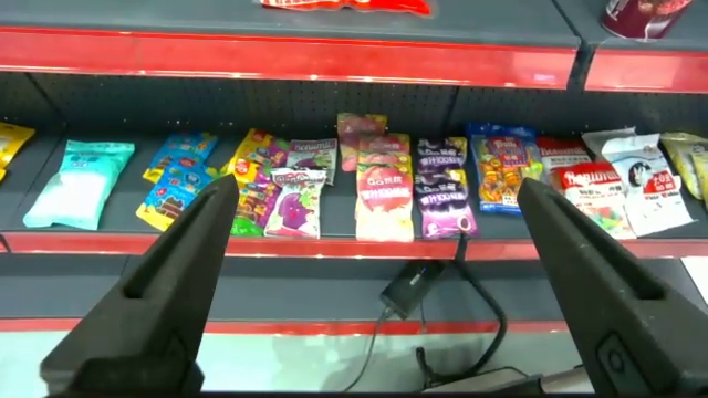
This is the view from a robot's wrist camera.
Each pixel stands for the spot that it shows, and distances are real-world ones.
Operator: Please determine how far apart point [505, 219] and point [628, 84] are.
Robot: 0.375 meters
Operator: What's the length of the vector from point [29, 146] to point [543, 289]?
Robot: 1.380 meters
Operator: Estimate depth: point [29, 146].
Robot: 0.814 meters
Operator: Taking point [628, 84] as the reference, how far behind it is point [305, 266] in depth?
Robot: 0.685 meters
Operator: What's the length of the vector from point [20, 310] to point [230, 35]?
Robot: 1.279 meters
